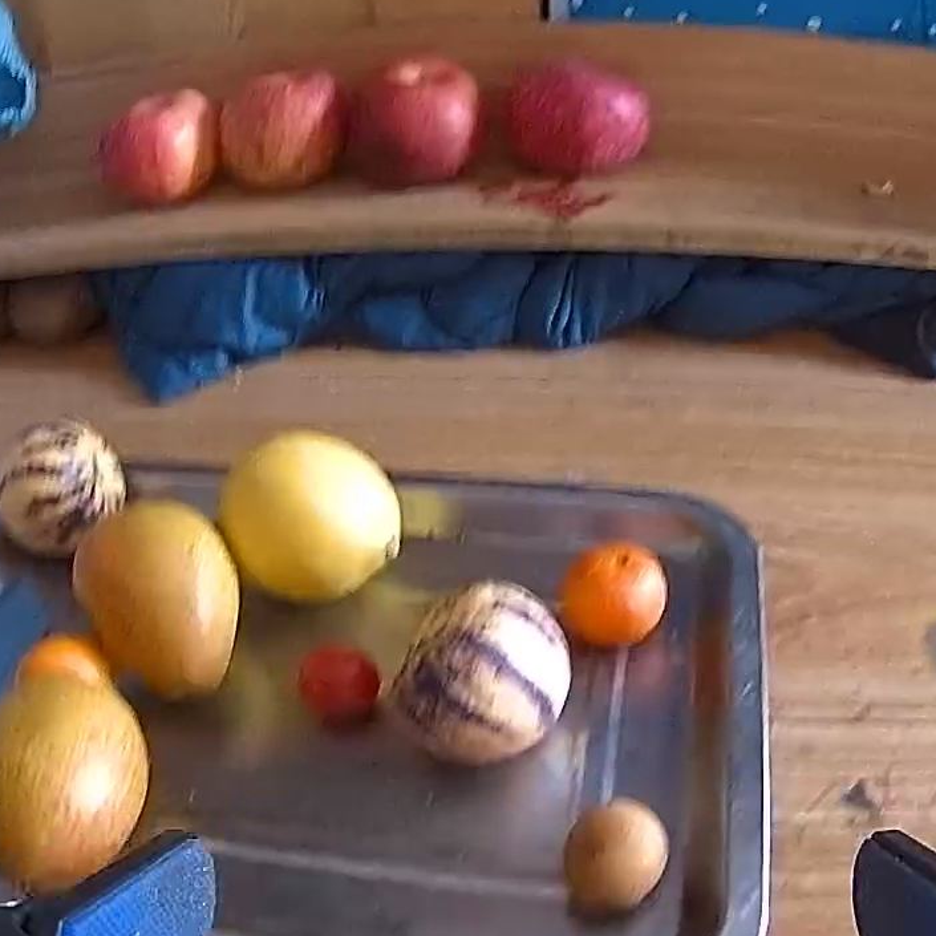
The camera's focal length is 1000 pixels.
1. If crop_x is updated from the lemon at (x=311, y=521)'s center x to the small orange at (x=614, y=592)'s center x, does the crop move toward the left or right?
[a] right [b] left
a
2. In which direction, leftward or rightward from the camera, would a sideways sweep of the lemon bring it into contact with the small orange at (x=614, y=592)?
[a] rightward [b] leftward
a
